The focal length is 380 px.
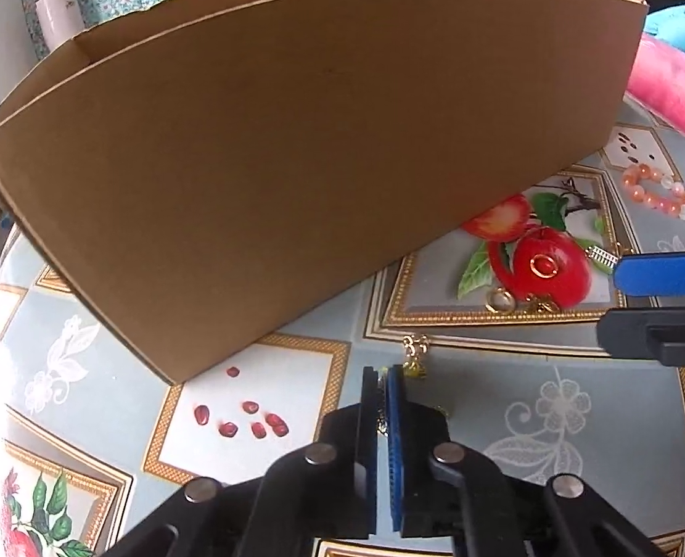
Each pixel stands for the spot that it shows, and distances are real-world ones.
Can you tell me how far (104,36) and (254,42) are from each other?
22.5cm

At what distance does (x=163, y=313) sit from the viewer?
110 millimetres

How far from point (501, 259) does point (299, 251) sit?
0.093 metres

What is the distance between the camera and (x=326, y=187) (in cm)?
11.3

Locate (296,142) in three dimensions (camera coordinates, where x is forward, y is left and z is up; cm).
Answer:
(9.6, 1.2, 3.6)

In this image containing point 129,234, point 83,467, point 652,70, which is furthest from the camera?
point 652,70

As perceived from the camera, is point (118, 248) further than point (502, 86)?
No

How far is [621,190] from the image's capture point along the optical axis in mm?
184

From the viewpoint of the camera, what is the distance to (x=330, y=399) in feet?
0.428

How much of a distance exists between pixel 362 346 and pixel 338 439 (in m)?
0.058

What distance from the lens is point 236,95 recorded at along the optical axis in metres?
0.077

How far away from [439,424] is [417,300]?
0.223 feet

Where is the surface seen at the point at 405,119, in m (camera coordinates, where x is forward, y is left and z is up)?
(0.109, -0.019, 0.049)

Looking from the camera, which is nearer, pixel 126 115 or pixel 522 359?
pixel 126 115

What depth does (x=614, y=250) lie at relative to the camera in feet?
0.514

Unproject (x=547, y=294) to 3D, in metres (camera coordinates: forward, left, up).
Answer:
(0.146, -0.088, -0.007)

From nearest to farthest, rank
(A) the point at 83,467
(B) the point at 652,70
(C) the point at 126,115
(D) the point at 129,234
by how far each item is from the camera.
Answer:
(C) the point at 126,115 → (D) the point at 129,234 → (A) the point at 83,467 → (B) the point at 652,70

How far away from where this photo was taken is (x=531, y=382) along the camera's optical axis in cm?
12.3

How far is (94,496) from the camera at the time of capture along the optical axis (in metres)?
0.110

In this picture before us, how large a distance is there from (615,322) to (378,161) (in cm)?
9.5

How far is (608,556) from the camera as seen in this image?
44mm

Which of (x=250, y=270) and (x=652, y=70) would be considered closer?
(x=250, y=270)

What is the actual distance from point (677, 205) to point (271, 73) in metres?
0.238
